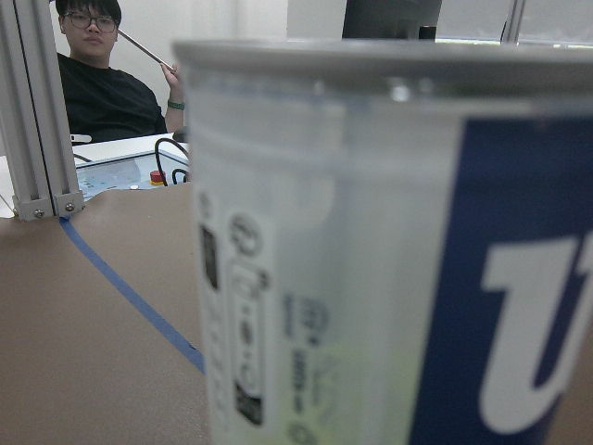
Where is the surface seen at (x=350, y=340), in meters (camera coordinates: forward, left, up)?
(0.093, -0.012, -0.025)

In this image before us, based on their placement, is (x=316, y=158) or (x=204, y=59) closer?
(x=316, y=158)

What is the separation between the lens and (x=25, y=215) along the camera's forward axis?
1.542 ft

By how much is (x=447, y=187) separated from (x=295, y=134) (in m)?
0.032

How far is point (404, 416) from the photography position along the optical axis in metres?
0.099

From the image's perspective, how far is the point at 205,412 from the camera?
0.260 m

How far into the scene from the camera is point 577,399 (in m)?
0.282

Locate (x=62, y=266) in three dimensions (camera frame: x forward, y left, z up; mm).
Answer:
(404, 220, -40)

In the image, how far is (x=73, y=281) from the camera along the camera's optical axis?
1.255ft

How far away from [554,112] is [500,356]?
0.197 ft

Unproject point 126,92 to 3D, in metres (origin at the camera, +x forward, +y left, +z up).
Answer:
(1.446, 0.573, 0.444)

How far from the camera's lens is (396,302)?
89 millimetres

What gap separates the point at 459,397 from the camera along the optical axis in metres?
0.101

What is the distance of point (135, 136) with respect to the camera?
1466 millimetres

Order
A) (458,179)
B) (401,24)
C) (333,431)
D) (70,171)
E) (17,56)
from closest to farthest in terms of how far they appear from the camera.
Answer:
(458,179)
(333,431)
(17,56)
(70,171)
(401,24)

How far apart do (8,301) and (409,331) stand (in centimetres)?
36.8

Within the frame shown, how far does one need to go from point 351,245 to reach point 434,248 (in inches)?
0.64

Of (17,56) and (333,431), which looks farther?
(17,56)

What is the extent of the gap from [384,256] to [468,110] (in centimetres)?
3.2

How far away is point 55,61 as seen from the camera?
17.51 inches

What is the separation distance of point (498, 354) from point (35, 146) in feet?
1.621

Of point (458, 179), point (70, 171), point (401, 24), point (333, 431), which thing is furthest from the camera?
point (401, 24)
